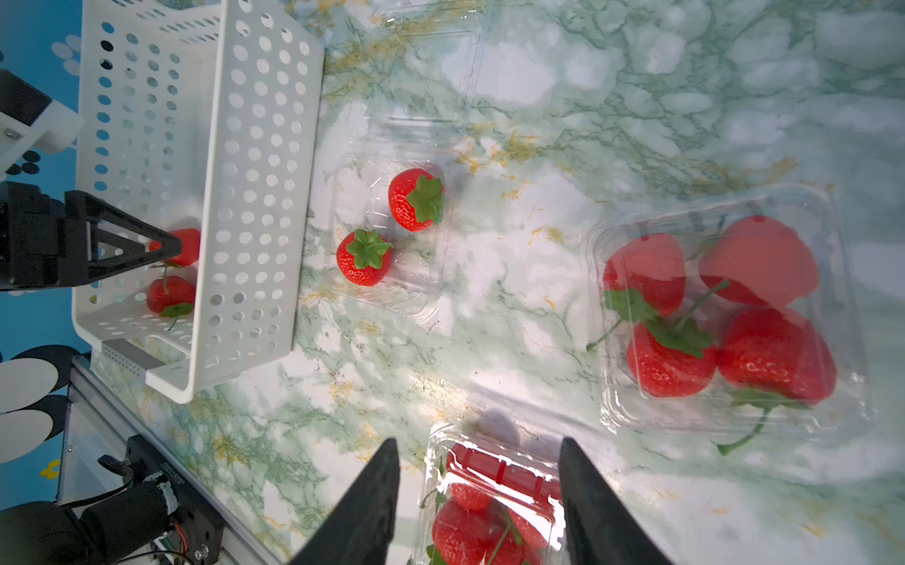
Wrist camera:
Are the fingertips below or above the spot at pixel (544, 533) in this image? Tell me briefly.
In the image, the fingertips are above the spot at pixel (544, 533).

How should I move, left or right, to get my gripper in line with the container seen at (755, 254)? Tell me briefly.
Right for the container seen at (755, 254).

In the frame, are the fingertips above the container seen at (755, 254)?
No.

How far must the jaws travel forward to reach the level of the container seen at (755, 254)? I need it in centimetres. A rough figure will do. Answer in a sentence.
It's 7 centimeters.

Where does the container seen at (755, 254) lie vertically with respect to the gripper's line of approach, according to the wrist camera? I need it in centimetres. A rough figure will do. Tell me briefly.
3 centimeters up.

